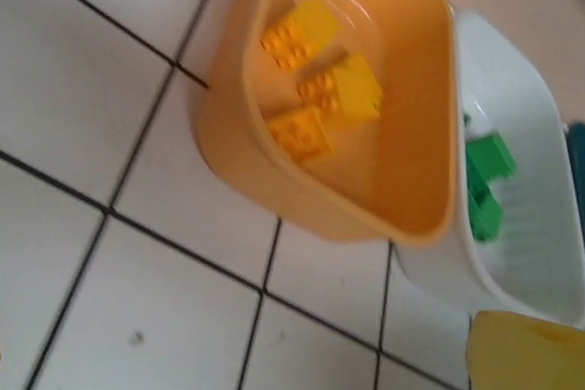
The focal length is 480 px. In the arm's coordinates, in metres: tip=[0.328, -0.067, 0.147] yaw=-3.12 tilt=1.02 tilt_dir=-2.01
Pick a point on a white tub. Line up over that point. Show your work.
White tub: at (537, 242)
Spot straight below the gripper: (37, 349)
Gap right in the picture ≈ 0.383 m
Gap up in the picture ≈ 0.088 m
Picture right, in the arm's axes = (cos(yaw), sin(yaw)) = (cos(-3.12), sin(-3.12)) = (-1.000, -0.022)
Picture up, in the arm's axes = (-sin(yaw), cos(yaw)) = (0.022, -1.000)
Move = gap right * picture right + gap up * picture up = 0.383 * (-1.000, -0.022) + 0.088 * (0.022, -1.000) = (-0.381, -0.096) m
Goal = tip + move = (0.328, -0.067) + (-0.381, -0.096) = (-0.053, -0.163) m
Length of the move = sqrt((-0.381)^2 + (-0.096)^2) = 0.393 m
Lined up before the move (within 0.02 m)? 0.393 >= 0.02, so no
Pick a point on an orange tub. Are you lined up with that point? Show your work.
Orange tub: at (409, 47)
Spot straight below the gripper: (37, 349)
Gap right in the picture ≈ 0.246 m
Gap up in the picture ≈ 0.228 m
Picture right, in the arm's axes = (cos(yaw), sin(yaw)) = (cos(-3.12), sin(-3.12)) = (-1.000, -0.022)
Picture up, in the arm's axes = (-sin(yaw), cos(yaw)) = (0.022, -1.000)
Move = gap right * picture right + gap up * picture up = 0.246 * (-1.000, -0.022) + 0.228 * (0.022, -1.000) = (-0.241, -0.233) m
Goal = tip + move = (0.328, -0.067) + (-0.241, -0.233) = (0.087, -0.300) m
Length of the move = sqrt((-0.241)^2 + (-0.233)^2) = 0.335 m
Lined up (within 0.02 m)? 0.335 >= 0.02, so no
